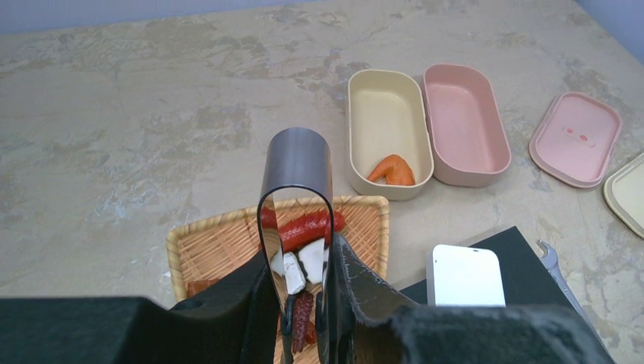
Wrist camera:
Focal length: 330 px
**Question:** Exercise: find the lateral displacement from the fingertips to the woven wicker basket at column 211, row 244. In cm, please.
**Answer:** 11.1 cm to the left, roughly.

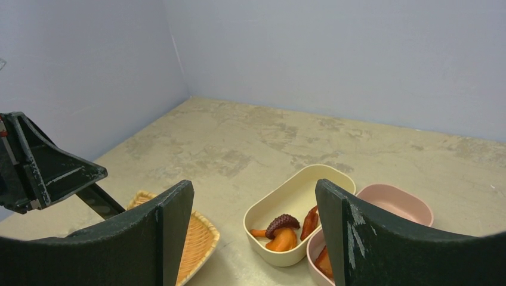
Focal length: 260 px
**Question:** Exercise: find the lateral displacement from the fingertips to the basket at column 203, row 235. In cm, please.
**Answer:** 7.9 cm to the left, roughly.

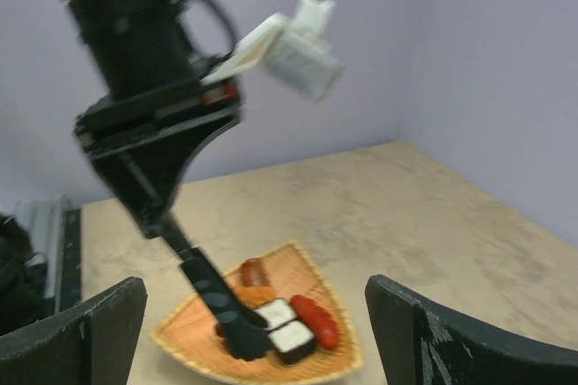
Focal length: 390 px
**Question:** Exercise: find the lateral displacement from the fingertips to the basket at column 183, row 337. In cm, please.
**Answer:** 8.5 cm to the left, roughly.

